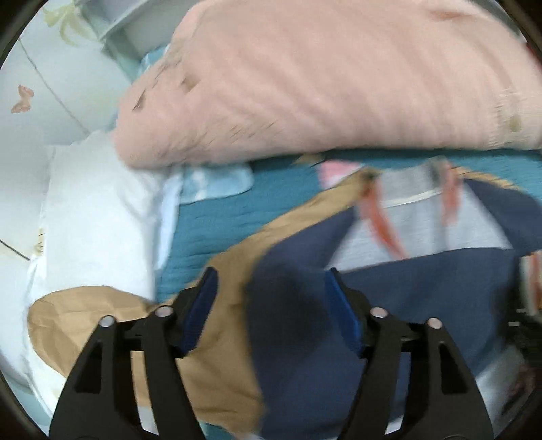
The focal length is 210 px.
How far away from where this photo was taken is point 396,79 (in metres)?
0.153

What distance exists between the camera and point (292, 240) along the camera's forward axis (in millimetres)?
232

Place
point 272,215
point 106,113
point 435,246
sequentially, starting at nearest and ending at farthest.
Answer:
point 435,246 → point 272,215 → point 106,113

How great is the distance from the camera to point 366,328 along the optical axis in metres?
0.066

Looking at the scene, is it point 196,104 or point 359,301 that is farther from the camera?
point 196,104

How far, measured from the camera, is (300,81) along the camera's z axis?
174mm

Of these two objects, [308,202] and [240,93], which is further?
[308,202]

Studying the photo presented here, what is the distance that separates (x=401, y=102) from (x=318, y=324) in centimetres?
24.7

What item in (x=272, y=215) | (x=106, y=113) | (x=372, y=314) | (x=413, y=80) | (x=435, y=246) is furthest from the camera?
(x=106, y=113)

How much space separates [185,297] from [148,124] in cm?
23.9

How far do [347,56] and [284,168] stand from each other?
0.188 metres

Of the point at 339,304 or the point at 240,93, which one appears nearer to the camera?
the point at 339,304

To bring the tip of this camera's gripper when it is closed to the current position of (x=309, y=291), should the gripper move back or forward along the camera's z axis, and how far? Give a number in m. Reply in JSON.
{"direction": "forward", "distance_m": 0.062}

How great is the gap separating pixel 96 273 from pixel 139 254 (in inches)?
3.28

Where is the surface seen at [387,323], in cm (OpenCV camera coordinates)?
(4.5, 4.0, 6.3)

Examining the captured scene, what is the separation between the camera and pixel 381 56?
0.475 ft

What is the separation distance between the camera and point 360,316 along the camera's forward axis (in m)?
0.070

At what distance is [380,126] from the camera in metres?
0.194

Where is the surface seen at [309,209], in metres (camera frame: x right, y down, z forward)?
(0.046, -0.011, 0.244)

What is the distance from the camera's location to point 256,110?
197 mm

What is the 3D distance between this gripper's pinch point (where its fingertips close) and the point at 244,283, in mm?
101

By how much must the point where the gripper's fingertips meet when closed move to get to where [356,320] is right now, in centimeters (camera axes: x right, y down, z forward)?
(3.3, 0.4, -6.2)

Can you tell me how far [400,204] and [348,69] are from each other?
0.166 m

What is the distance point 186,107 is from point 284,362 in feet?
0.959

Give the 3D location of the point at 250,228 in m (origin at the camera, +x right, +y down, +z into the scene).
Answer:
(-0.027, 0.013, 0.279)

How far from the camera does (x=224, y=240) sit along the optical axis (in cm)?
28.1

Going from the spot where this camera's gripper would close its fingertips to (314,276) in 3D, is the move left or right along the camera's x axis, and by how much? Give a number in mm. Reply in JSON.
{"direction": "right", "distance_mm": 45}
